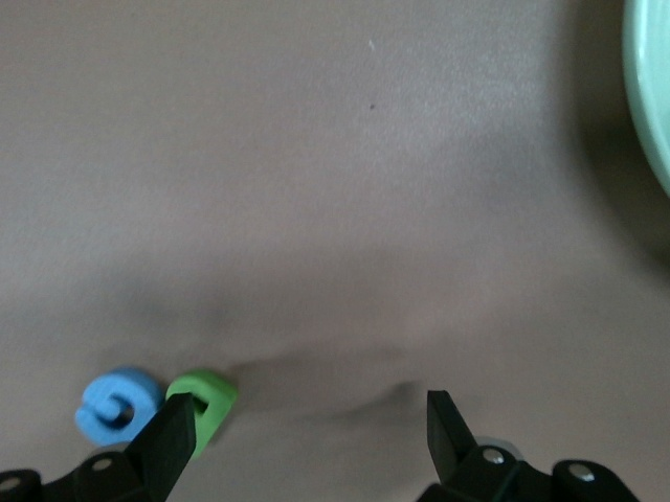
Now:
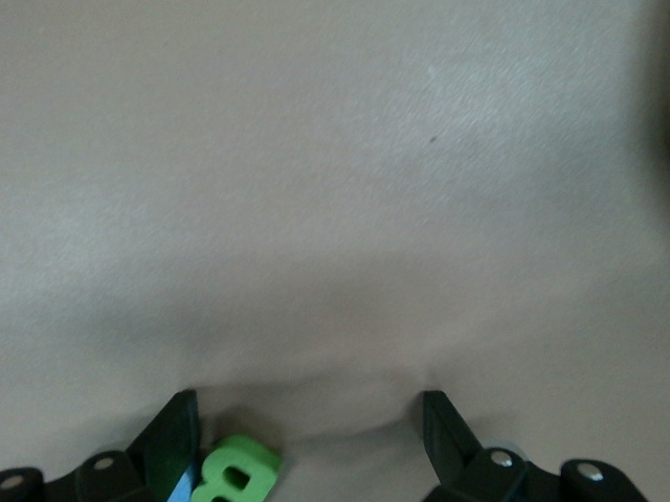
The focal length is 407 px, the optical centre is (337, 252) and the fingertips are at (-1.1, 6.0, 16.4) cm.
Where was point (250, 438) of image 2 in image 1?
[211, 372]
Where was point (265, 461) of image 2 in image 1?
[221, 390]
